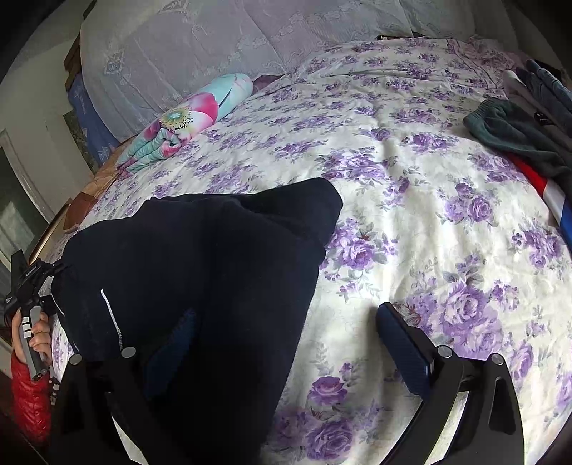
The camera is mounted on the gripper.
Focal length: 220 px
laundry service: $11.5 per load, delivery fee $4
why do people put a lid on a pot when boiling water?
it keeps the heat in so the water boils faster.
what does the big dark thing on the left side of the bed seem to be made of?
soft fabric
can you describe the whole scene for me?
a black gripper is reaching over a bed covered in a white sheet with purple flowers. a big dark piece of cloth is bunched up on the left, with a colorful pink and teal bundle further back and more folded fabric on the right. at the left edge, a hand in a red sleeve is holding another black device.
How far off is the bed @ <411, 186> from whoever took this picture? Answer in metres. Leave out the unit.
0.152
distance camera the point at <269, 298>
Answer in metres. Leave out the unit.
0.096
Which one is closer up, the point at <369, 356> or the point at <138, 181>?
point at <369, 356>
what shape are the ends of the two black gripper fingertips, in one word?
rounded
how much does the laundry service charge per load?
$11.5 per load
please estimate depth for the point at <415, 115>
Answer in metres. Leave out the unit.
0.235
